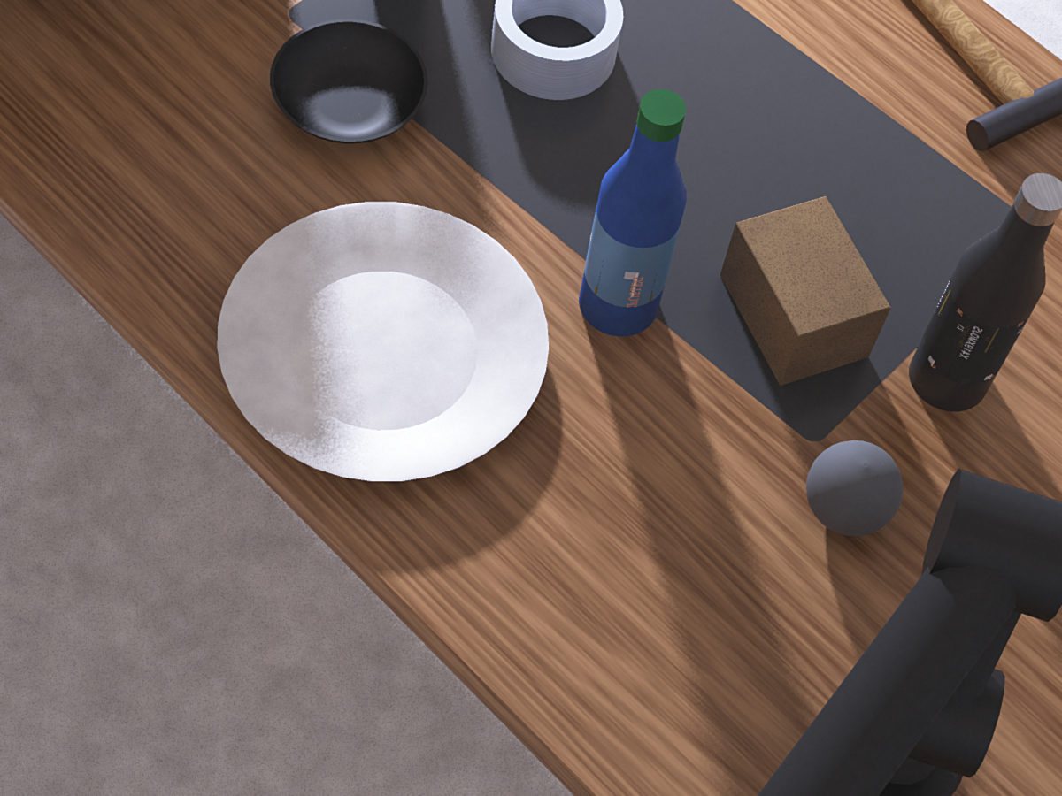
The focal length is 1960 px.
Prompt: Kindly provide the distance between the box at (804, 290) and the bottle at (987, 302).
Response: 0.14m

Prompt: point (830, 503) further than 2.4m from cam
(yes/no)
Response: No

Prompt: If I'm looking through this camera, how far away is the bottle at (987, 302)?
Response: 1.33m

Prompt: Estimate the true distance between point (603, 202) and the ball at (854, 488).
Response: 0.26m

